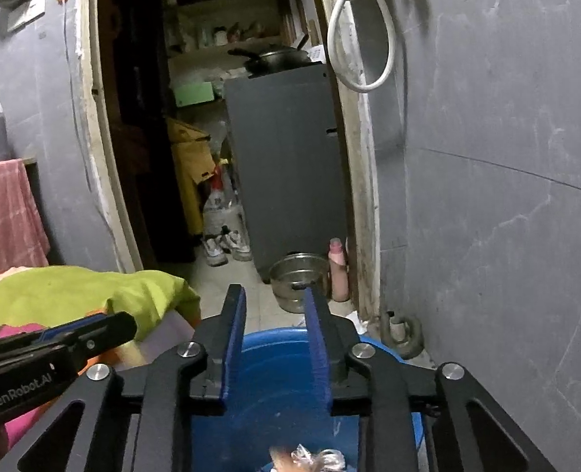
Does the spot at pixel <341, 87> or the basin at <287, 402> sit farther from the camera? The spot at pixel <341, 87>
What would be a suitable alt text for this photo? An open black gripper reaches over a blue tub in a room with grey walls and an open doorway.
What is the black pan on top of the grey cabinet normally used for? Cooking food
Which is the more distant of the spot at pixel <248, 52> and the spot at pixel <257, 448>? The spot at pixel <248, 52>
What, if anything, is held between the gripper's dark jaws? Nothing is visibly held between the jaws.
